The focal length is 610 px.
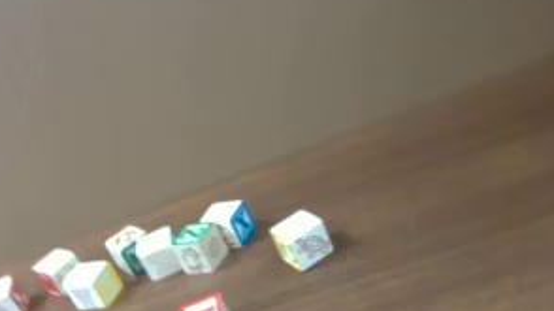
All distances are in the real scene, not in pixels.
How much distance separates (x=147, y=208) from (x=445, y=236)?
345 millimetres

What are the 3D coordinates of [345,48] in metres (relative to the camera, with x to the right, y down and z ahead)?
(0.067, -0.102, 0.602)

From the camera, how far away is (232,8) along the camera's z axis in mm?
579

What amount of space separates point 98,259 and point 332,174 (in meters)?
0.24

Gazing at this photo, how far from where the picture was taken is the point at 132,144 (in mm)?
623

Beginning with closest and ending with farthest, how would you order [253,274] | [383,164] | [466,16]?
[253,274] → [383,164] → [466,16]

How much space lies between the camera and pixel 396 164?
535 mm

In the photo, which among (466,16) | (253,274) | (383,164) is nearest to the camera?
(253,274)

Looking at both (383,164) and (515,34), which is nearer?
(383,164)

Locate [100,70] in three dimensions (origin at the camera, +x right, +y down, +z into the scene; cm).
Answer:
(-16.5, -7.8, 59.1)

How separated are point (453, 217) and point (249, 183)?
0.24m

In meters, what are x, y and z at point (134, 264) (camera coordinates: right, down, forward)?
(-0.122, 0.095, 0.525)

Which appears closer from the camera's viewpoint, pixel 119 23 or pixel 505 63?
pixel 119 23

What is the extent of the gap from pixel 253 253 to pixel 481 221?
180 millimetres

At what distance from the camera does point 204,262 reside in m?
0.49

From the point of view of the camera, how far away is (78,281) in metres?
0.50

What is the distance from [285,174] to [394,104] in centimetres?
13.5

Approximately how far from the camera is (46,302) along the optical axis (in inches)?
21.65

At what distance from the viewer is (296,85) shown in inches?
24.14

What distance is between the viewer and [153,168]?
63.5 centimetres

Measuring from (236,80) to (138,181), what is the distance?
0.15m

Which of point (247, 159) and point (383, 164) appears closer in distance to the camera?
point (383, 164)

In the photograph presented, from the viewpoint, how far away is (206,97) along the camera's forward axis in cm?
61.0
